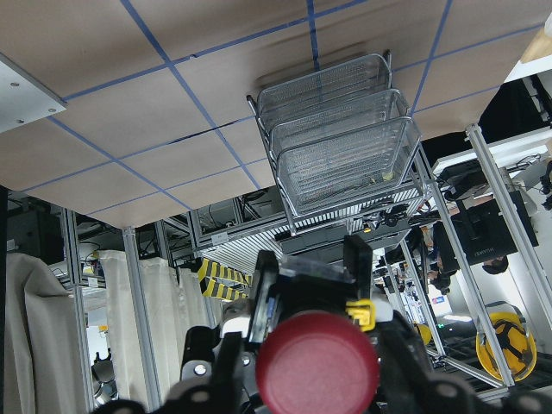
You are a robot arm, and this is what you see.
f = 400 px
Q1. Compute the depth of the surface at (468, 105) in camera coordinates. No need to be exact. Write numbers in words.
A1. one hundred ten centimetres

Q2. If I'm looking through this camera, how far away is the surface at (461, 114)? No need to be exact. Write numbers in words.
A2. one hundred fifteen centimetres

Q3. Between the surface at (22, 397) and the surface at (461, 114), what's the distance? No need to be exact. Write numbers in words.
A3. two hundred seventeen centimetres

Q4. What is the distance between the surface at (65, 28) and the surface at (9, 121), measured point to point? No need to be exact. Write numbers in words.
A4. twenty-three centimetres

